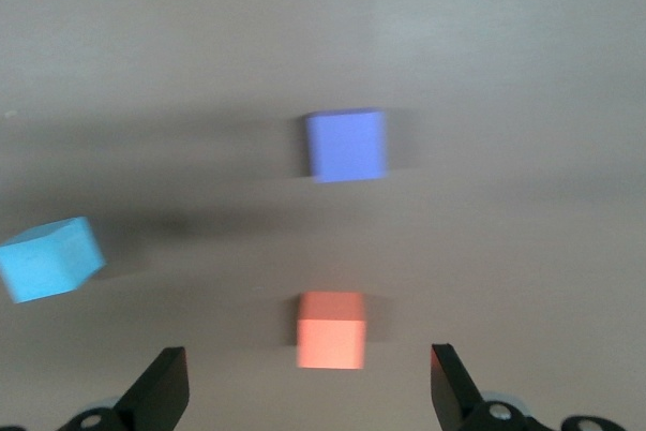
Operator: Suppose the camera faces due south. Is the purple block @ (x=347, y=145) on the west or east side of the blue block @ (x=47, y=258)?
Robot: West.
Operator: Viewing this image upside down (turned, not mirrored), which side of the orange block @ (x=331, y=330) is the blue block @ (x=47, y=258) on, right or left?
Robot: Right.
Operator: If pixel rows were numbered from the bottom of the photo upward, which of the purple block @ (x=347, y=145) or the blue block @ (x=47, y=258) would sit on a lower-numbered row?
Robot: The blue block.
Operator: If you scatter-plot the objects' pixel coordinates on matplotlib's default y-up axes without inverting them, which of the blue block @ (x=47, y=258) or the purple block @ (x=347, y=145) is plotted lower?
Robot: The purple block.
